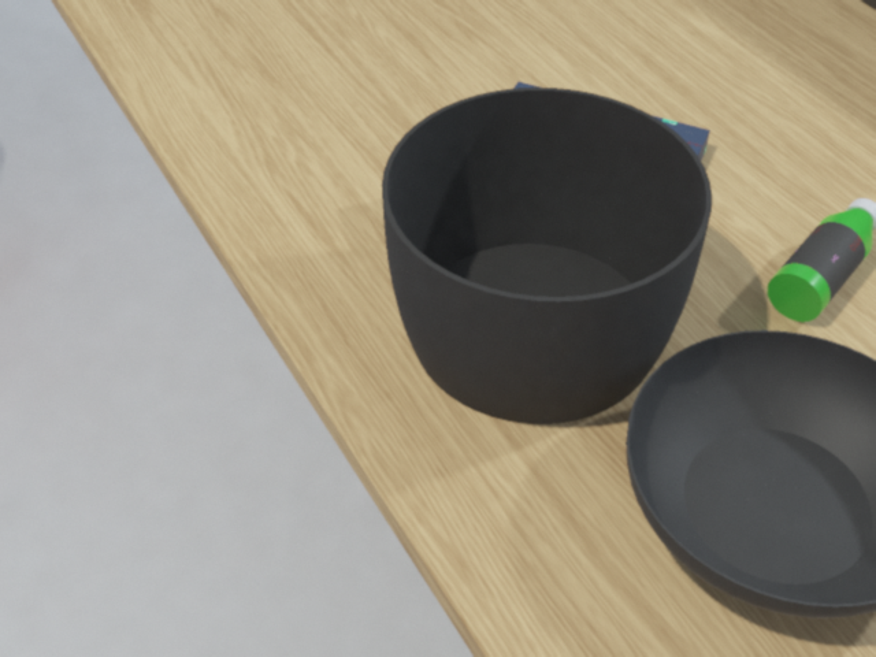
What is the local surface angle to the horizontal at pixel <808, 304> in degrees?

90

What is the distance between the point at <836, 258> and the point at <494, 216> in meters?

0.29

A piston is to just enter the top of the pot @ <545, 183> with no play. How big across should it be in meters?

0.24

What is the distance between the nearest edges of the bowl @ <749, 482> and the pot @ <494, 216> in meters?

0.01

